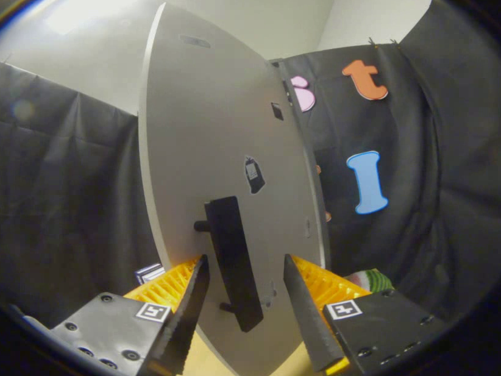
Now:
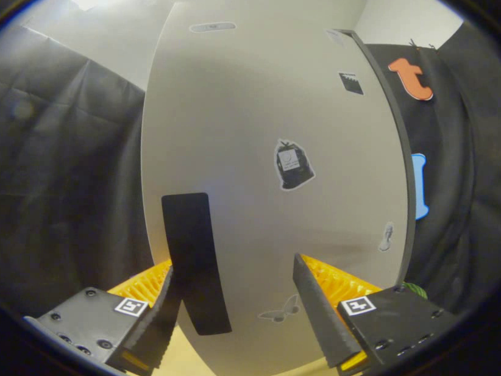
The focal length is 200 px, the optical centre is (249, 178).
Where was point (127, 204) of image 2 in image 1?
[127, 214]
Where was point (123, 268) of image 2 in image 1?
[130, 267]
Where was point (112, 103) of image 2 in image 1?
[104, 129]
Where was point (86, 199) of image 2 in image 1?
[93, 213]
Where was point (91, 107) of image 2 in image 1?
[87, 136]
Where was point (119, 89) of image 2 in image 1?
[108, 116]
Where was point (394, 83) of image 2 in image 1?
[348, 87]
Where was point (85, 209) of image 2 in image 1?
[94, 221]
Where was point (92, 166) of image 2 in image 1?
[96, 186]
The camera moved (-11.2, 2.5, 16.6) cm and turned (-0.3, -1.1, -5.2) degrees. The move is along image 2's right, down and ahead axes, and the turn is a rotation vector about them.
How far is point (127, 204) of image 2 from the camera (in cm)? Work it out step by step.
In image 1: (127, 214)
Lens distortion: too large to triangulate
Estimated depth ≈ 78.5 cm
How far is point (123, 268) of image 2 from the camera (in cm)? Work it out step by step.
In image 1: (130, 267)
Lens distortion: too large to triangulate
Estimated depth ≈ 66.2 cm
